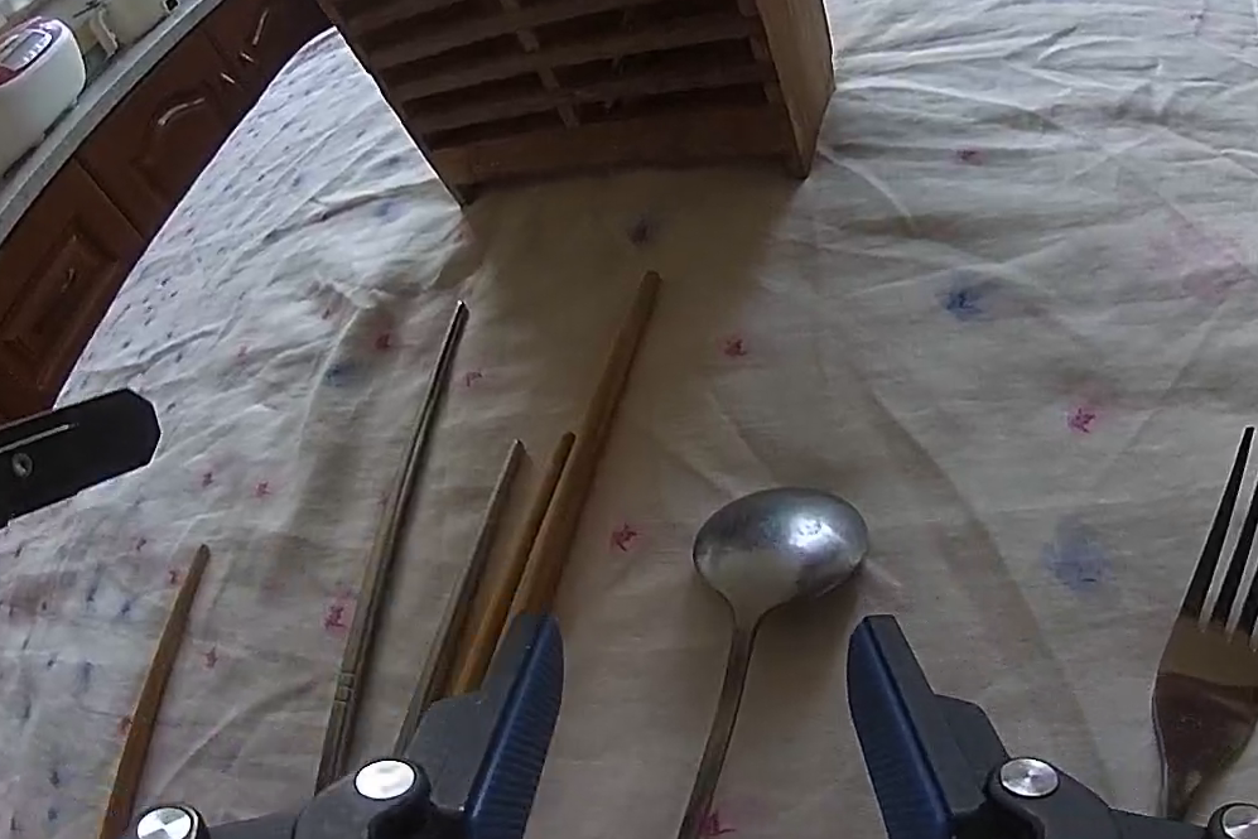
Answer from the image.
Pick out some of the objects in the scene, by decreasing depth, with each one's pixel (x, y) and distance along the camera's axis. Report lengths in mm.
wooden chopstick: [376, 584], 187 mm
wooden chopstick: [540, 579], 170 mm
wooden chopstick: [493, 611], 170 mm
wooden chopstick: [433, 685], 165 mm

